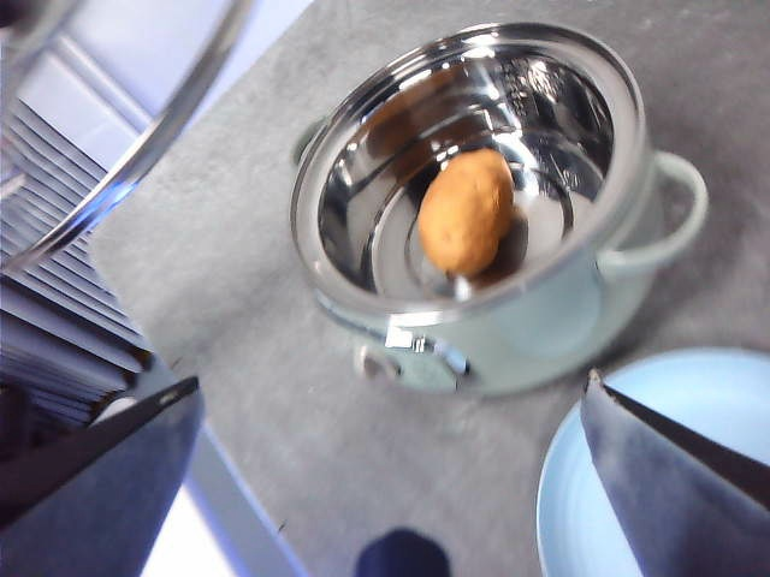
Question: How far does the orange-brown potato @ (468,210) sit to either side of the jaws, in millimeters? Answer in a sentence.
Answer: Centering the tool tip on the orange-brown potato @ (468,210) calls for a sideways translation of 51 millimeters to the right.

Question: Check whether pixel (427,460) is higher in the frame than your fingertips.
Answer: No.

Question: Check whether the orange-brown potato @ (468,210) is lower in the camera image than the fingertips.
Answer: No.

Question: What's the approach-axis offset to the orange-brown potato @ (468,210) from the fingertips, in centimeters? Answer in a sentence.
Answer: The gripper's remaining advance to be level with the orange-brown potato @ (468,210) is 24.4 centimeters.

